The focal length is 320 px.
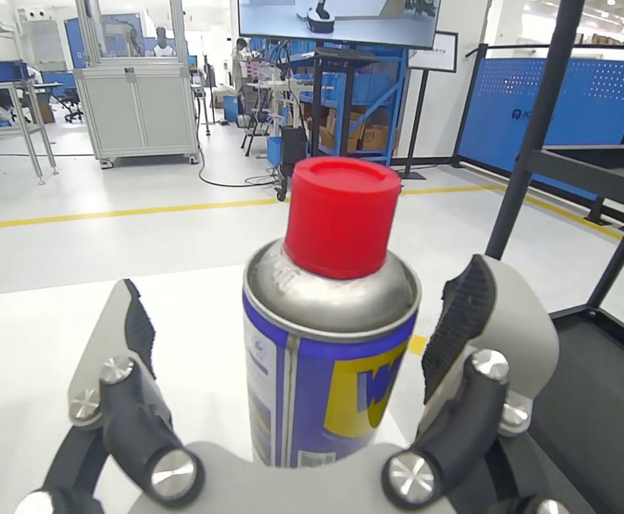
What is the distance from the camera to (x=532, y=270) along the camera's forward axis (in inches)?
62.54

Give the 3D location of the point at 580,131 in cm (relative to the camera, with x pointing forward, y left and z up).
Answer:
(218.3, -194.2, 91.1)

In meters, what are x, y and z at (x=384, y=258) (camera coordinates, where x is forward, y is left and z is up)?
(0.106, -0.023, 0.000)

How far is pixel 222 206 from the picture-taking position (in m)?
2.25

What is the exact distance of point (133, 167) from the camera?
306.1 centimetres

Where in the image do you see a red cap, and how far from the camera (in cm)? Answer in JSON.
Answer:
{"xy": [342, 222], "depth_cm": 8.9}

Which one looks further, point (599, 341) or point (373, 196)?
point (599, 341)

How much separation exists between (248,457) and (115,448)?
0.528 ft

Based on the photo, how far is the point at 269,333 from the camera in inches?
3.88

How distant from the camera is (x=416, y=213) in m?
2.19

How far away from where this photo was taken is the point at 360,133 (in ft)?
9.94

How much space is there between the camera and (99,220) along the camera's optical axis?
2.01 metres

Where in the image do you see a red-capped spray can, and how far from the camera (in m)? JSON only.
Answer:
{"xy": [329, 321], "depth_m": 0.093}

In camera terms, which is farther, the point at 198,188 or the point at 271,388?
the point at 198,188

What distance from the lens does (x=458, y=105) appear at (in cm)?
325.8

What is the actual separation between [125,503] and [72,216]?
2.47 metres

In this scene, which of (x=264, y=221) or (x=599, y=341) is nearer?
(x=599, y=341)

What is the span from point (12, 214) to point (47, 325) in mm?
2622

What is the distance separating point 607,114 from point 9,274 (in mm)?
3693
